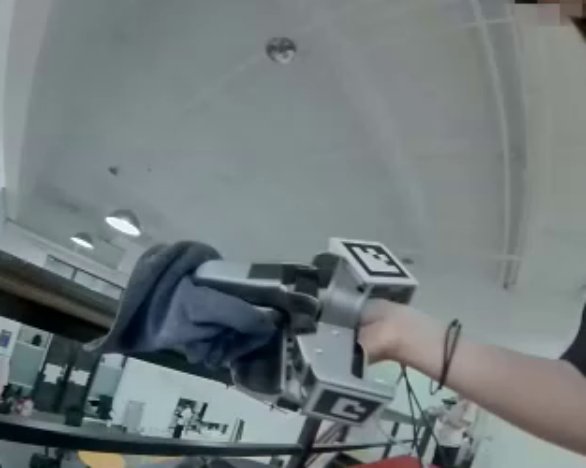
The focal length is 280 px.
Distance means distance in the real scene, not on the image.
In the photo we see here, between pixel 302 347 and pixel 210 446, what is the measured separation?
1.841 feet

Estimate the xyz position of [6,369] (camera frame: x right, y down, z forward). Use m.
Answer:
(-7.511, 3.246, 4.341)

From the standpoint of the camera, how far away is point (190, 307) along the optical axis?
224 millimetres

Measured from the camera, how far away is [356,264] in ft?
0.893

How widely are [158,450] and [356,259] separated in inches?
21.48

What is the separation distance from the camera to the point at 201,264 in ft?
0.877

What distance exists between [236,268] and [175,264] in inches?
2.30

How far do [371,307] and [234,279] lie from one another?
12.6 cm

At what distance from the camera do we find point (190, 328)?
0.221 m

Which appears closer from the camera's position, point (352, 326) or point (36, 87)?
point (352, 326)

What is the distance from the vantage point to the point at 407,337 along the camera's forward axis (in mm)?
246

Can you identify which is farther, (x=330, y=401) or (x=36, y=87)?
(x=36, y=87)

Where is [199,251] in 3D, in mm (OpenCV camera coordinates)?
(-92, 16, 274)

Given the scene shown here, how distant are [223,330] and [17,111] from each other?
2.884 m

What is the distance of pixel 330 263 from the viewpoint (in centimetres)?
27.8

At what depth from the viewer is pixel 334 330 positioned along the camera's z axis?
23.7 cm

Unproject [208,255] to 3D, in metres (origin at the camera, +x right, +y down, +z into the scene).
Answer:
(-0.085, 0.020, 0.283)

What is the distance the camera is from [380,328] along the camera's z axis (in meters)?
0.249

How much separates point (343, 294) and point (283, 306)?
0.053 meters

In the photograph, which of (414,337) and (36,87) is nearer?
(414,337)

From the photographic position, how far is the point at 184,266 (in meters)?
0.250
